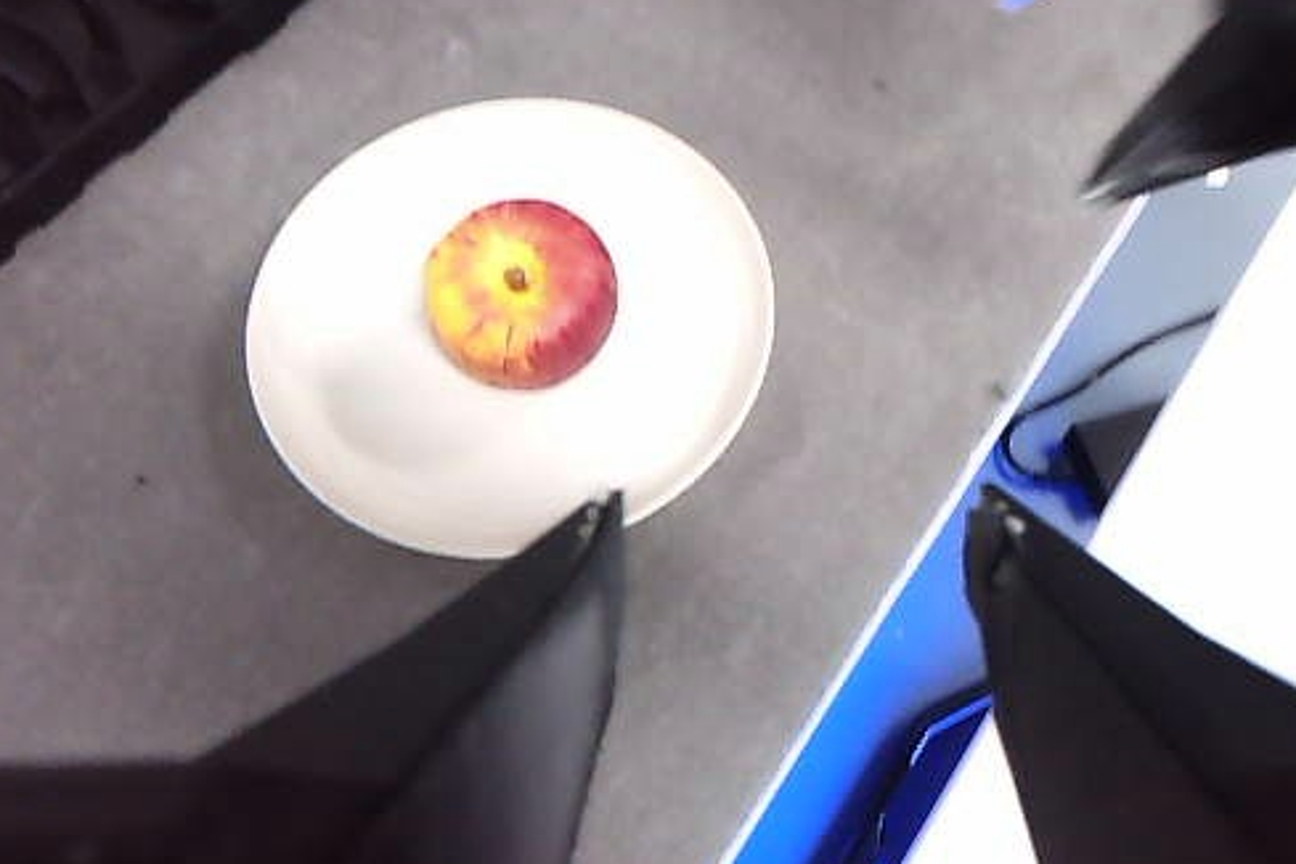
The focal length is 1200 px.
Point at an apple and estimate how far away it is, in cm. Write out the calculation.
Position in the image: (523, 290)
Opposite edges: (453, 227), (586, 360)
Span in the image = sqrt((586 - 453)**2 + (360 - 227)**2) = 188 px
Real span ~ 7.3 cm
Distance from the camera = focal length * real span / span in the image = 1200 * 7.3 / 188 = 46.6 cm
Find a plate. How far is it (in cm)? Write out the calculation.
Position in the image: (441, 462)
Opposite edges: (252, 395), (763, 254)
Span in the image = sqrt((763 - 252)**2 + (395 - 254)**2) = 530 px
Real span ~ 20.0 cm
Distance from the camera = focal length * real span / span in the image = 1200 * 20.0 / 530 = 45.3 cm
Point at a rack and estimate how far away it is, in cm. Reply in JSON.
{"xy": [75, 33], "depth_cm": 52.2}
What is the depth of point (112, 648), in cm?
42.7
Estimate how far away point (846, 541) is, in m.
0.46
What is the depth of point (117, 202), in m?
0.51
